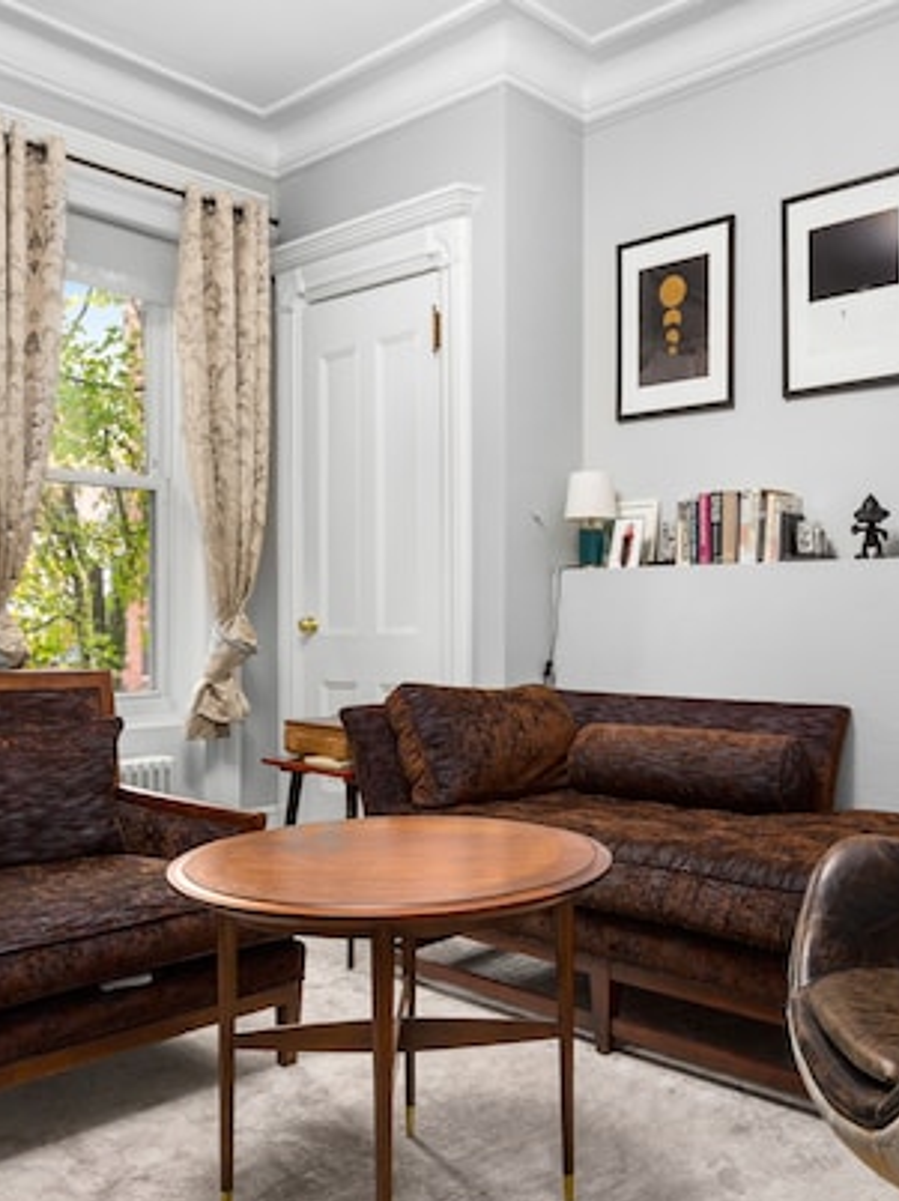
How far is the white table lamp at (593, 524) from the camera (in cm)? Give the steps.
Endpoints: (589, 469), (589, 567)
Real size ≈ 34.9 cm
Size in the image = 567 - 469 = 98 px
Focal length ≈ 1130 px
Distance from the camera = focal length * real size / size in the image = 1130 * 34.9 / 98 = 402.4 cm
